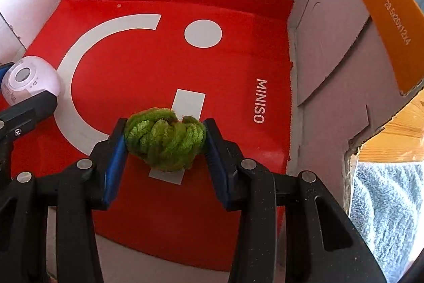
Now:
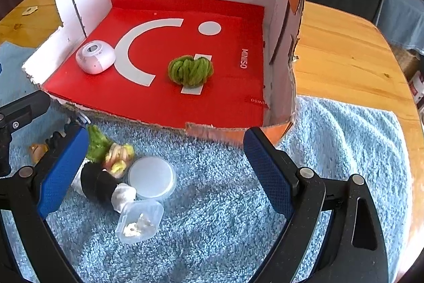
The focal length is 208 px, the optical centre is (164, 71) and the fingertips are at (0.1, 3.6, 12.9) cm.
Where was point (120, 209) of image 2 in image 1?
out of view
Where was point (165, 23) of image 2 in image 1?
[133, 22]
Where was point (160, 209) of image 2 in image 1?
out of view
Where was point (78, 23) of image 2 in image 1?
[10, 34]
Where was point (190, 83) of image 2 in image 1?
[161, 169]
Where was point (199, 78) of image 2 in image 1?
[179, 163]
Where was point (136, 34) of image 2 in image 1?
[89, 44]
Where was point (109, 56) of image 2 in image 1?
[48, 88]
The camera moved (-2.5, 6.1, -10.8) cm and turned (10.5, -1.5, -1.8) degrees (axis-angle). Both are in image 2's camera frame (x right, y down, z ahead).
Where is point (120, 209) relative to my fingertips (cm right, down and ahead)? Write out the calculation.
Same point in image 1: out of view, so can't triangulate
Depth ≈ 12.0 cm
Right of the camera ≈ -3.1 cm
Down from the camera ≈ 9.6 cm
From the fingertips = (right, down, depth) − fingertips = (-3.1, 9.6, 12.0) − (0.1, 3.6, 12.9) = (-3.2, 6.0, -0.9) cm
If I closed now, would that point be between the fingertips? no
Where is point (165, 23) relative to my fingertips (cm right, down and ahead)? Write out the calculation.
Same point in image 1: (133, 22)
Lens distortion: small
Corrected for the turn = (133, 22) rotated by (-10.5, 1.5, 1.8) degrees = (140, 60)
Shift in y = 60 − 23 = 37 px
Pixels from centre = 60 − 71 = -11 px
Depth = (focal length × move down − pixels from centre × move ahead) ÷ shift = (208 × 6.1 − (-11) × (-10.8)) ÷ 37 = (1268.8 − 118.8) ÷ 37 = 1150 ÷ 37 = 31.1 cm
Right of the camera = (x − centre x) × depth ÷ focal length = (165 − 164) × 31.1 ÷ 208 = 0.1 cm
Down from the camera = (y − centre y) × depth ÷ focal length = (23 − 71) × 31.1 ÷ 208 = -7.2 cm
From the fingertips = (right, down, depth) − fingertips = (0.1, -7.2, 31.1) − (0.1, 3.6, 12.9) = (0.0, -10.8, 18.2) cm
If I closed now, would that point be between the fingertips? no
